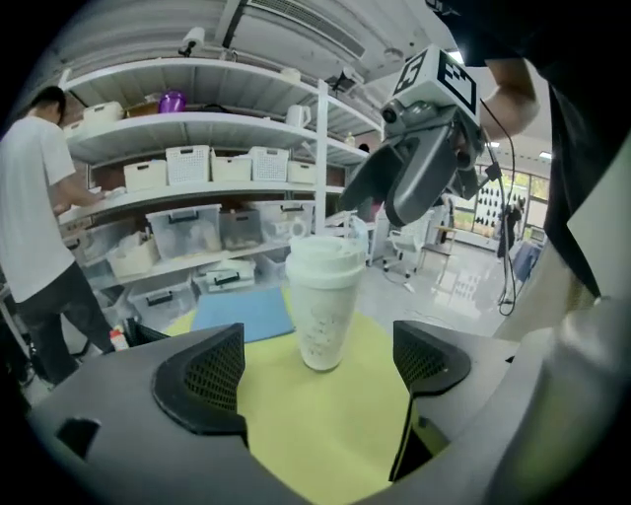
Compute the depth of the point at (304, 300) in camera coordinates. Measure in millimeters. 145 mm
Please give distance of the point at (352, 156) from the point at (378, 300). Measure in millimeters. 1603 mm
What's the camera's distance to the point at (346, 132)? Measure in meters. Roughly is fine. 1.72 m
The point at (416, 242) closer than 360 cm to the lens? Yes
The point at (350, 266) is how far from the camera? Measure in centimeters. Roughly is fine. 14 cm
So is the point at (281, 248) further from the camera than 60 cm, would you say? Yes
